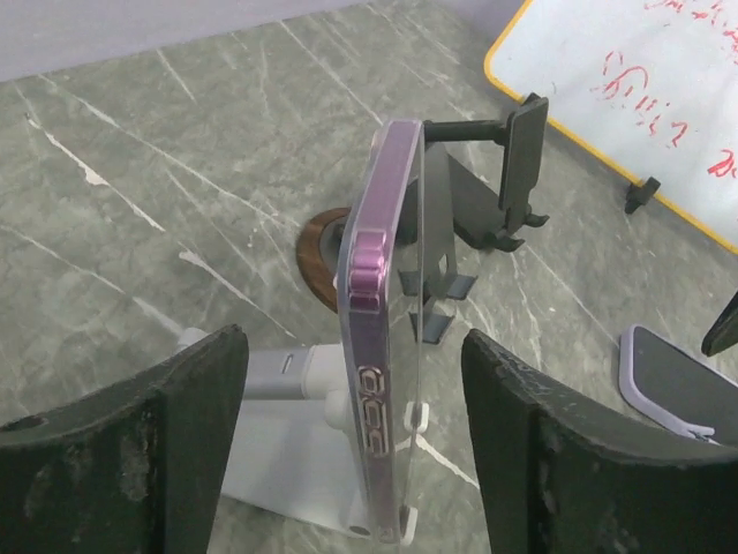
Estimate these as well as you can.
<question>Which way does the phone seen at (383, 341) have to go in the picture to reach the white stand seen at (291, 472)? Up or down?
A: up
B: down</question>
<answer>B</answer>
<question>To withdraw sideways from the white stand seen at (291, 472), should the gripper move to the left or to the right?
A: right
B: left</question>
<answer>A</answer>
